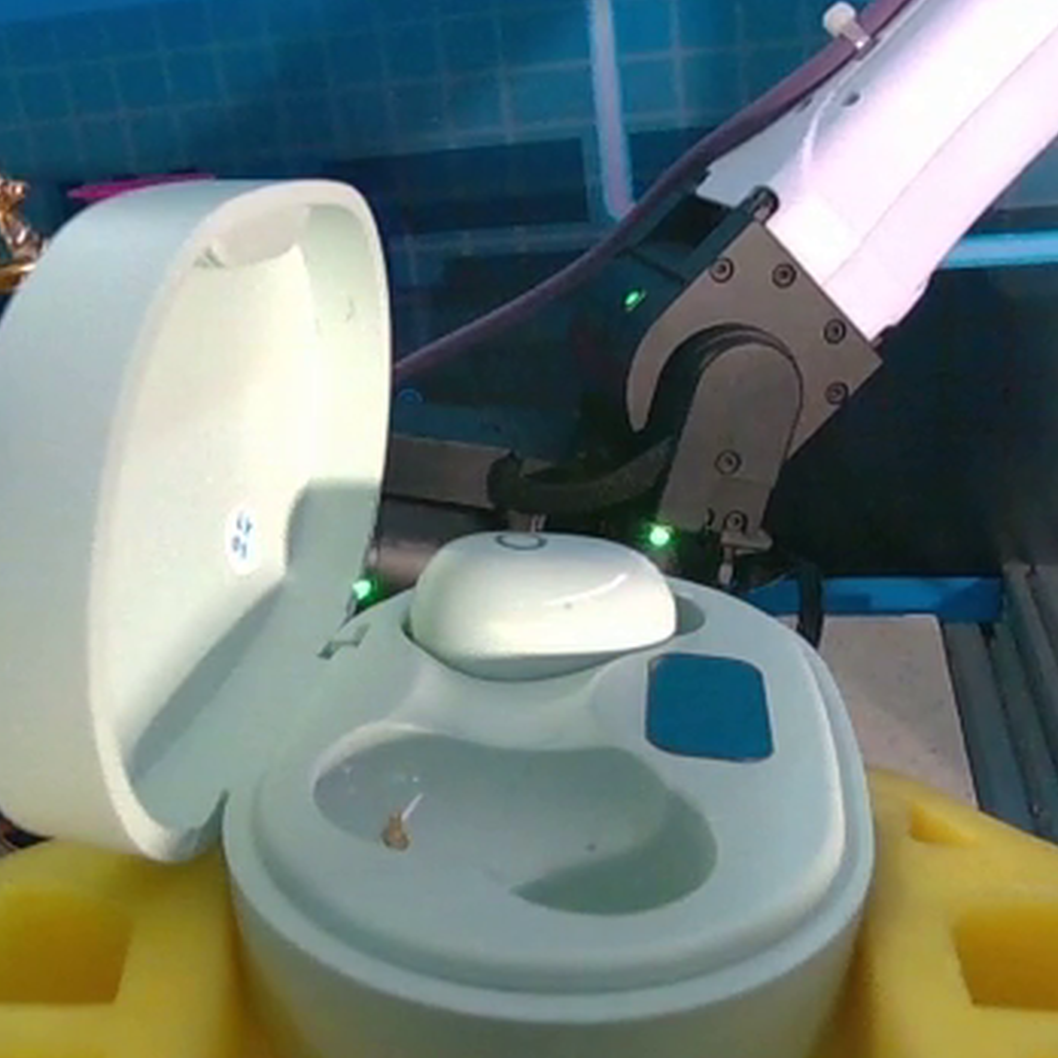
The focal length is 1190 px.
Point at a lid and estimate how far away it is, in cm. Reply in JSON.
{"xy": [174, 448], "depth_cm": 7.8}
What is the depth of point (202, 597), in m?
0.084
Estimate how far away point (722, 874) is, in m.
0.062
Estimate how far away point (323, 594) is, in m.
0.098
